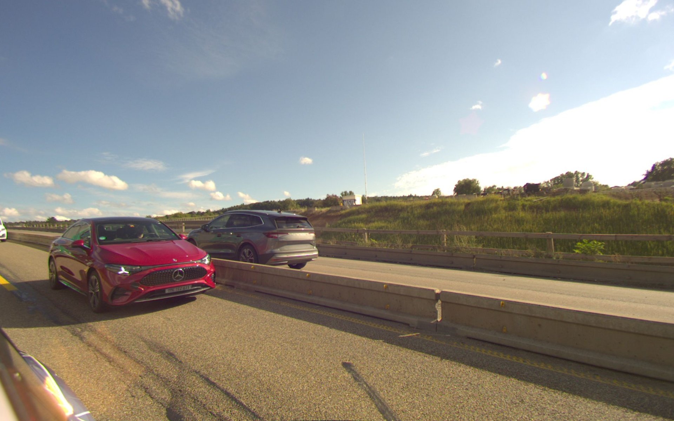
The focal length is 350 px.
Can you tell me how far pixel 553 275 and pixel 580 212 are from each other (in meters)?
34.4

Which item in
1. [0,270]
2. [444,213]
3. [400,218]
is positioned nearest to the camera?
[0,270]

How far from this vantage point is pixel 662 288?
7.94 metres

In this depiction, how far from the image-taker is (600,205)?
37.2 meters

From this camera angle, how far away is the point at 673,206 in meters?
33.1

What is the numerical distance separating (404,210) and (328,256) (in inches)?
1967

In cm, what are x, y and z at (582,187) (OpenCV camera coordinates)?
(3342, -288, 4661)

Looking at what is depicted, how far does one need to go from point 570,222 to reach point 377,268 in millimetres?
35111

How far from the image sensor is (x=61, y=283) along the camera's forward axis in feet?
25.8

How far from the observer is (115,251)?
614cm

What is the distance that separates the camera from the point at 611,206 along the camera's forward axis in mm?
36362

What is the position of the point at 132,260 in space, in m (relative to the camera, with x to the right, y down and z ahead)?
(-3.40, 0.85, 5.99)

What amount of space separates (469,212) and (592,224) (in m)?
13.9

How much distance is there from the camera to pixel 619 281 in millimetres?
8635

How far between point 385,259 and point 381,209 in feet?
158

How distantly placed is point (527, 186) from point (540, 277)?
1676 inches

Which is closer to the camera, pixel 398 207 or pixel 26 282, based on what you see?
pixel 26 282

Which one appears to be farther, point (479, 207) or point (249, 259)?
point (479, 207)

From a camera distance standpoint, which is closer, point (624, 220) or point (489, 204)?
point (624, 220)

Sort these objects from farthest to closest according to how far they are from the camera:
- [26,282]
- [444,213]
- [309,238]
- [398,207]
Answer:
[398,207] → [444,213] → [26,282] → [309,238]

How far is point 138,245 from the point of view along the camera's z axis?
6.47 m

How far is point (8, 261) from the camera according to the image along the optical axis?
482 inches

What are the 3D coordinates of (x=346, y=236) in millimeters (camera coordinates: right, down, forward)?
(317, 589, 7703)
